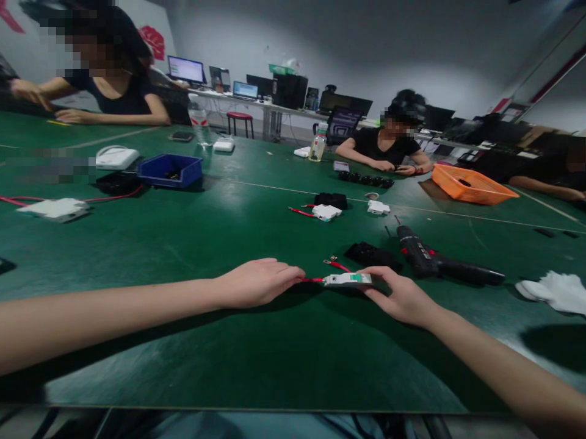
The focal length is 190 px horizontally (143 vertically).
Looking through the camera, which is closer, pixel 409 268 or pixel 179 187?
pixel 409 268

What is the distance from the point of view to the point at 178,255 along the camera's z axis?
1.220 ft

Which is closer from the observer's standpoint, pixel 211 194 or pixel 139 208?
pixel 139 208

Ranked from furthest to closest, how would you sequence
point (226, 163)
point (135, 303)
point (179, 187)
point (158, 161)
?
point (226, 163) > point (158, 161) > point (179, 187) > point (135, 303)

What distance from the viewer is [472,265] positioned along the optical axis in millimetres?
360

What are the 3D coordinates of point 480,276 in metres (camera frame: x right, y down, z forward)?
(0.391, 0.159, 0.348)

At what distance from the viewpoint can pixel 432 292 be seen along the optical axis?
34.8 centimetres

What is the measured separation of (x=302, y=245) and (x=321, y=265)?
67 mm

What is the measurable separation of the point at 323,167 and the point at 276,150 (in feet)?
0.932

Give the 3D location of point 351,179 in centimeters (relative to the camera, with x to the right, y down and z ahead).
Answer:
(24.5, -22.1, 76.8)

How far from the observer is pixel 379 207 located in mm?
584

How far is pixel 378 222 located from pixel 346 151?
714 mm

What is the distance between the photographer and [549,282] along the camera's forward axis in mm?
360

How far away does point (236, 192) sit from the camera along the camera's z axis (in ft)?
1.968

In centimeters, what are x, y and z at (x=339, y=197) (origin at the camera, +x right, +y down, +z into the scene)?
(14.8, -9.1, 58.3)

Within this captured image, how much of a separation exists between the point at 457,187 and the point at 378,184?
0.354 metres

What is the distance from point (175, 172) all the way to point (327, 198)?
1.532 ft

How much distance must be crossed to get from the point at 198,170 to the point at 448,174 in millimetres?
1037

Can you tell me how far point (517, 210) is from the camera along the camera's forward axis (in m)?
0.775

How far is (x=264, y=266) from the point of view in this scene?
11.47 inches

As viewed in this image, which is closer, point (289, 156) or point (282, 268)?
point (282, 268)

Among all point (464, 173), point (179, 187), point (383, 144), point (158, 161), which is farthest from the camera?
point (383, 144)

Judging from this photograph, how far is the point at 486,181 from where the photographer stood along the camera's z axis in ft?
2.757
